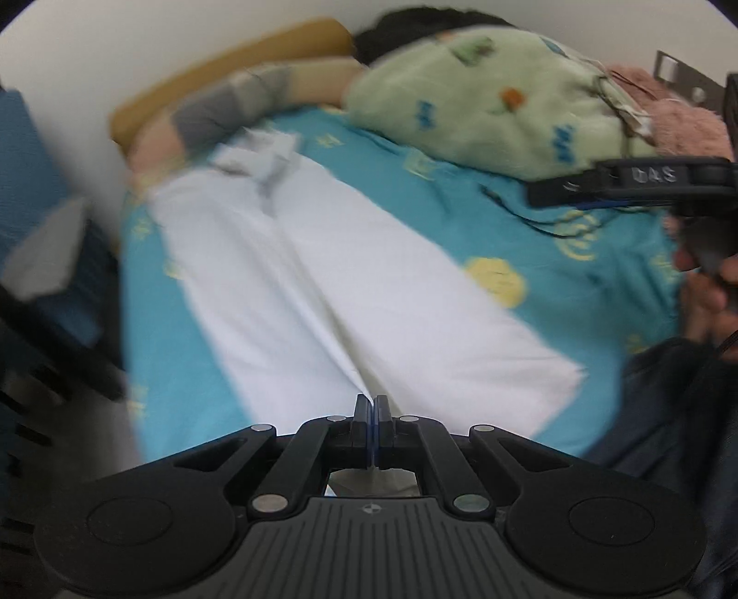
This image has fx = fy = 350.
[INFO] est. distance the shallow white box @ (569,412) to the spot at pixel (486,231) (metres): not in frame
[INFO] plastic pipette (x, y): not in frame
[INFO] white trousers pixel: (332,285)
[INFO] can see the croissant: false
